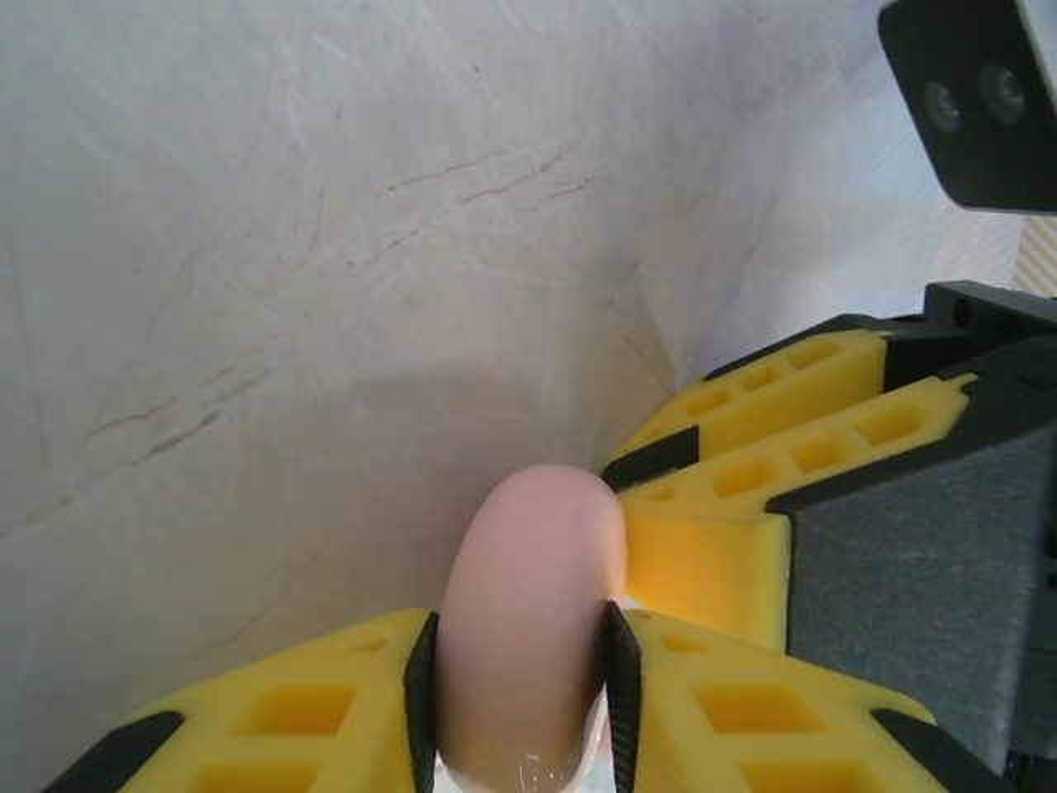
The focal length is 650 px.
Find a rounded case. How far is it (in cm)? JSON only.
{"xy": [529, 612], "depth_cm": 7.7}
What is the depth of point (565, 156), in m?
0.109
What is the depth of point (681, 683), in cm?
6.7
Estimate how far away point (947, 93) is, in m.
0.114
